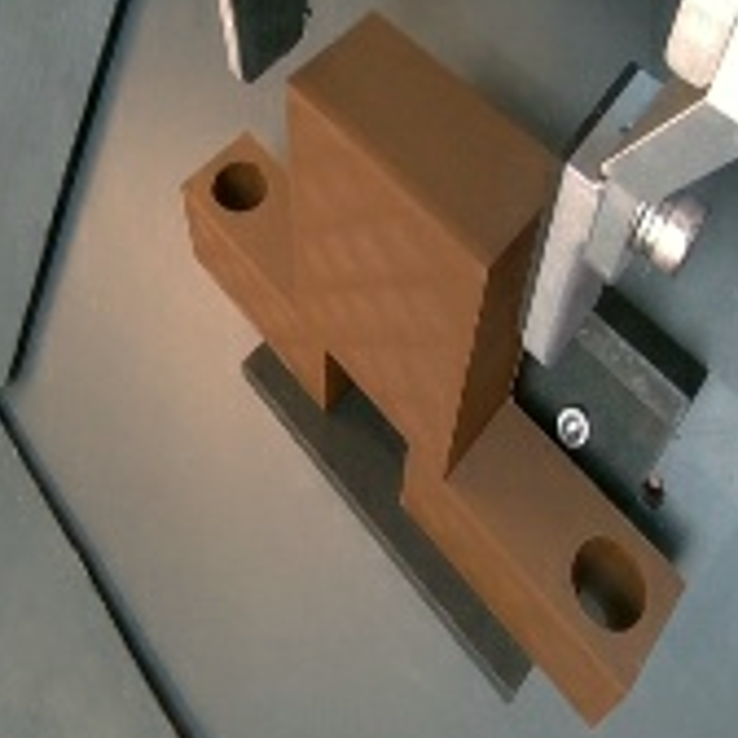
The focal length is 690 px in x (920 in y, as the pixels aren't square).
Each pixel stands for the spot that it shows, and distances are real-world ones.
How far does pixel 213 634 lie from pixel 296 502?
0.230 ft

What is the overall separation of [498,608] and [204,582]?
0.515 feet

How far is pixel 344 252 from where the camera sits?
170mm

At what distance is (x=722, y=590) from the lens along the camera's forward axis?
0.204 meters

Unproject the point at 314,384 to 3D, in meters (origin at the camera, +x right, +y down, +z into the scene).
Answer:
(-0.018, 0.004, 0.229)

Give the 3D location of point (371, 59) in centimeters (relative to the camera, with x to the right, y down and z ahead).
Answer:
(0.0, -5.5, 15.9)

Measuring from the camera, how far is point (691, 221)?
0.108 metres

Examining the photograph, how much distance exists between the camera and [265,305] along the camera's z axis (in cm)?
22.8

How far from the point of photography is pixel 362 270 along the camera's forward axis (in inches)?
6.65

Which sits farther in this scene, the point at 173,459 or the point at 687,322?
the point at 173,459

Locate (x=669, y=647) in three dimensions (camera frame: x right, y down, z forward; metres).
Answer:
(0.091, 0.063, 0.213)

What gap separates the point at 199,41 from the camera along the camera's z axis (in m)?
0.289

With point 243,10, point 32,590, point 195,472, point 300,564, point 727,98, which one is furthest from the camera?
point 32,590

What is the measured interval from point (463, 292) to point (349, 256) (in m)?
0.038

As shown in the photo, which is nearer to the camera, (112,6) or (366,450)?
(366,450)

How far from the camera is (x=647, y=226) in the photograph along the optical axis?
110mm

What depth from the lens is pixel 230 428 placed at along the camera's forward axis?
0.974ft

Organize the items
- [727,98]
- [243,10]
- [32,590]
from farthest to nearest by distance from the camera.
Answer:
1. [32,590]
2. [243,10]
3. [727,98]

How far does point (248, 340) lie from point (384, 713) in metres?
0.124

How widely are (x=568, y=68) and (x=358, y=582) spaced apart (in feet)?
0.523

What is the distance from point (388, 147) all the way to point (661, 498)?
0.407 feet

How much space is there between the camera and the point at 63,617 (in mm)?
337

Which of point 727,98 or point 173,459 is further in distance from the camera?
point 173,459
